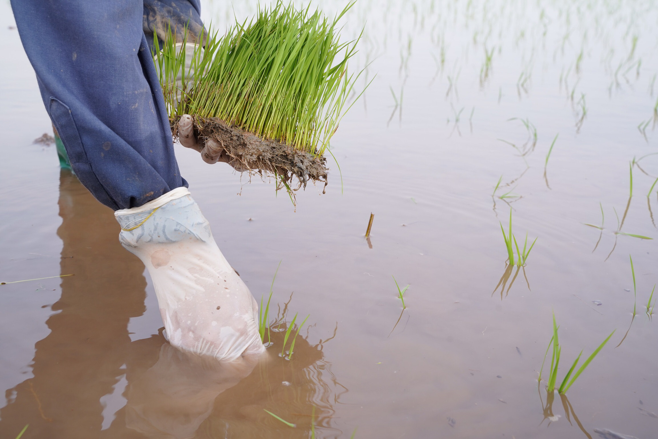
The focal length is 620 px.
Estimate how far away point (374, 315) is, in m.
0.797
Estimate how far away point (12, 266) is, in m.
0.858
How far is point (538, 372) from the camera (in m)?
0.706
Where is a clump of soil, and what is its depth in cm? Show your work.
Position in the image: (260, 153)
Endpoints: (169, 120), (326, 179)
Apparent size = √((326 − 169)² + (179 − 120)²) = 168 px
Actual size ≈ 21.7 cm
Depth = focal length × actual size / apparent size = 620 × 21.7 / 168 = 80.1 cm
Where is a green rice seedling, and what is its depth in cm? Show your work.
Position in the image: (265, 312)
Endpoints: (260, 339), (279, 261)
Apparent size = √((279 − 260)² + (339 − 261)²) = 80 px
Actual size ≈ 9.7 cm
Depth = focal length × actual size / apparent size = 620 × 9.7 / 80 = 75.2 cm
